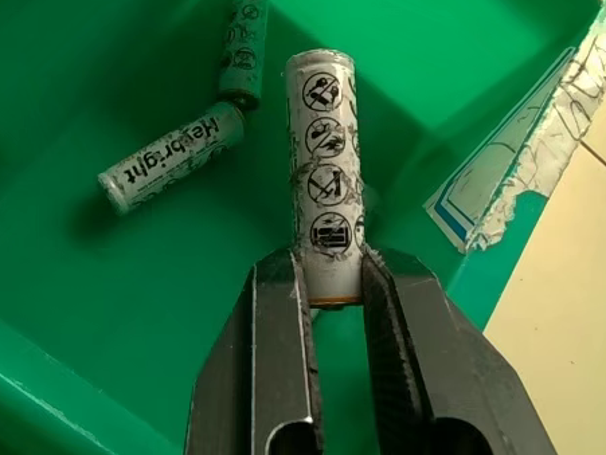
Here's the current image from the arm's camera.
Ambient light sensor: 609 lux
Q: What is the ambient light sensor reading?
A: The ambient light sensor reads 609 lux.
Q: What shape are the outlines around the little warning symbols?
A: Round, like circles
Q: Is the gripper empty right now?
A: No, it has a battery between its jaws.
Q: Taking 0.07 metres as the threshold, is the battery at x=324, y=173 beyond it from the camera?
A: Yep.
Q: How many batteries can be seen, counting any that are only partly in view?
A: Three batteries
